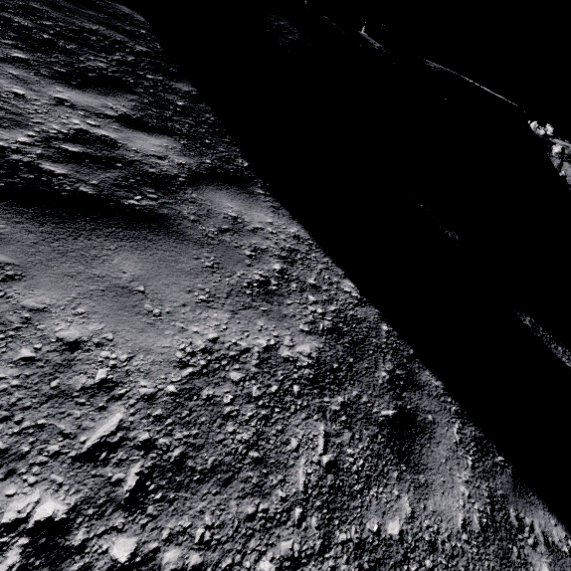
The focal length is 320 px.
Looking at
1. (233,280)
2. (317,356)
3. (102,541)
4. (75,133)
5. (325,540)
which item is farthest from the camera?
(75,133)

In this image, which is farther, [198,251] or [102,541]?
[198,251]

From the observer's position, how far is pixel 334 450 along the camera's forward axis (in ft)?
6.05

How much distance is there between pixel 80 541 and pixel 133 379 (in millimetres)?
634

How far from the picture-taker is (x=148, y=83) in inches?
177

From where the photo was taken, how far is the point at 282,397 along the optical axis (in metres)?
1.93

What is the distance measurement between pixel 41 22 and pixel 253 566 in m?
6.58

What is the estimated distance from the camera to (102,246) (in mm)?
2165

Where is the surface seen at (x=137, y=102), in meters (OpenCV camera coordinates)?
(-1.90, -2.35, 4.07)

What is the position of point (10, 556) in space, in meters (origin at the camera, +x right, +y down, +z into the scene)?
(-0.89, 0.88, 1.09)

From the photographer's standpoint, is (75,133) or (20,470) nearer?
(20,470)

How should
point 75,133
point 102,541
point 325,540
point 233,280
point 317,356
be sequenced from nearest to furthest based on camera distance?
point 102,541 < point 325,540 < point 317,356 < point 233,280 < point 75,133

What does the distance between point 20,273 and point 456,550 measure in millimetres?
2808

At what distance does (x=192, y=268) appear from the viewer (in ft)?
7.81

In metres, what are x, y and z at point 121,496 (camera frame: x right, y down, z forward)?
(-0.65, 0.84, 1.31)

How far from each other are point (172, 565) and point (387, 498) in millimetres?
1131

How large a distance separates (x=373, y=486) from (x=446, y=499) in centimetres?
53

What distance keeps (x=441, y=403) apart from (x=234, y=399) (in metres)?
1.71

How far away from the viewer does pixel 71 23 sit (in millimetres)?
4757

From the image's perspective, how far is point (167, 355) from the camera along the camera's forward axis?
5.91ft

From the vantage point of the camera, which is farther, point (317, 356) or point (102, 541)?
point (317, 356)

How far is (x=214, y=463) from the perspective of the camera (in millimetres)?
1532

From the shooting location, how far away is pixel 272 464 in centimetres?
164
